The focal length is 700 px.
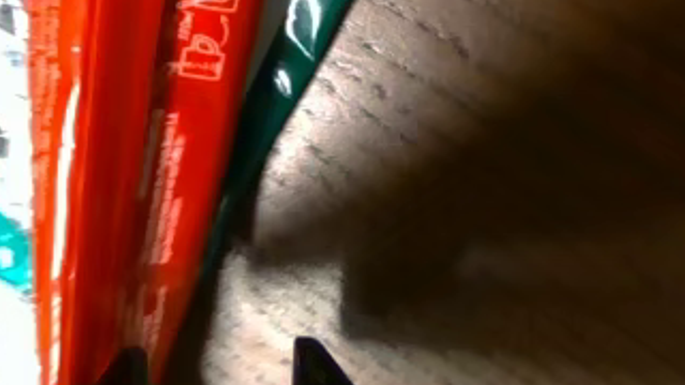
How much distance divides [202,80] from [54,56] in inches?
0.66

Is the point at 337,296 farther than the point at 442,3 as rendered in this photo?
Yes

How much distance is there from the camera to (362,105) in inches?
3.43

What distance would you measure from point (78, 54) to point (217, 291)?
48 mm

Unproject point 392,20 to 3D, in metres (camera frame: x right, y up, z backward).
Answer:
(0.005, 0.020, -0.082)

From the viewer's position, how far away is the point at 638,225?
0.276 feet

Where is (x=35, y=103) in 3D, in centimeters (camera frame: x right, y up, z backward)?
(-3.6, 1.0, -7.7)

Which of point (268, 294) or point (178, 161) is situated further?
point (268, 294)

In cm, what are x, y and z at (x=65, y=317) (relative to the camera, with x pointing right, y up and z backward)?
(-3.5, -1.6, -8.3)

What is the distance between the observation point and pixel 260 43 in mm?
81

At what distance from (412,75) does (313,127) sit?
14 millimetres

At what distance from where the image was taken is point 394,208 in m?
0.09

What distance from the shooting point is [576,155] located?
0.271ft

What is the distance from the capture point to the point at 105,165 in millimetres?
76

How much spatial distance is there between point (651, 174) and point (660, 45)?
1.4 cm

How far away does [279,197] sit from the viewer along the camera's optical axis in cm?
9.6

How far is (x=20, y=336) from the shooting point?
0.11 metres

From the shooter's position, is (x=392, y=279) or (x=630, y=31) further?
(x=392, y=279)

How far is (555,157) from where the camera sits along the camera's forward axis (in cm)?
8.3

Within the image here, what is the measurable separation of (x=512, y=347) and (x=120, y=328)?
0.05m

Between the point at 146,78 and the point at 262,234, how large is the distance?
0.03m
